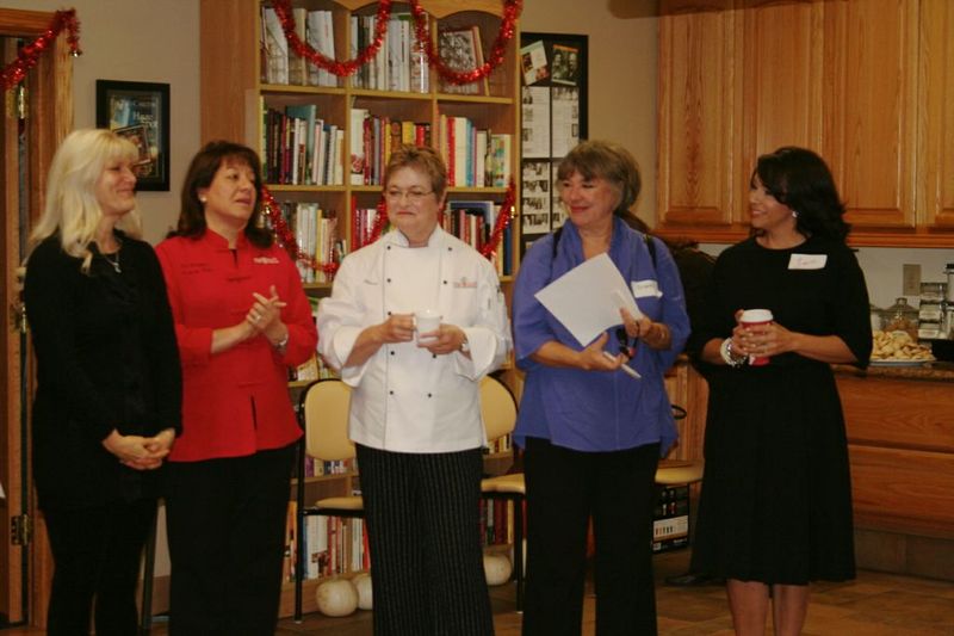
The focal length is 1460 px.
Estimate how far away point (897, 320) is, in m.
6.324
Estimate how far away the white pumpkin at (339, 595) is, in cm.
527.7
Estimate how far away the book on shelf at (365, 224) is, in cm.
546.5
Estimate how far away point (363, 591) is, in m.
5.355
